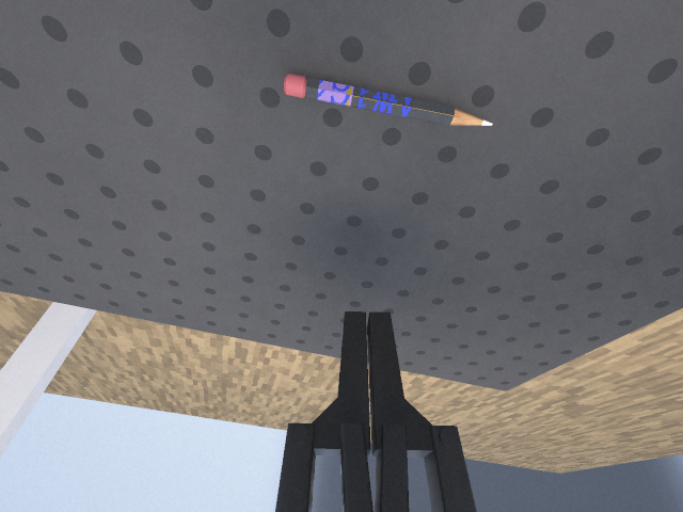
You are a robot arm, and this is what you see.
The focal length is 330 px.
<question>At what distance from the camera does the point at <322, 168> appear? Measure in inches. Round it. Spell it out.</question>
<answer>seven inches</answer>
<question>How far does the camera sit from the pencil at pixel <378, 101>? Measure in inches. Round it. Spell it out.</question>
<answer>five inches</answer>
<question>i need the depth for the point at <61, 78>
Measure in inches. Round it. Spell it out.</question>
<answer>six inches</answer>
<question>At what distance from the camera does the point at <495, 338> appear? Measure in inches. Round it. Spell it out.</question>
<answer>eleven inches</answer>
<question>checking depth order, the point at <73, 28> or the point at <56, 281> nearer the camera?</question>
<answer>the point at <73, 28></answer>
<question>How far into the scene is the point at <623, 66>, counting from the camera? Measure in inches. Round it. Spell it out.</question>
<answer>five inches</answer>
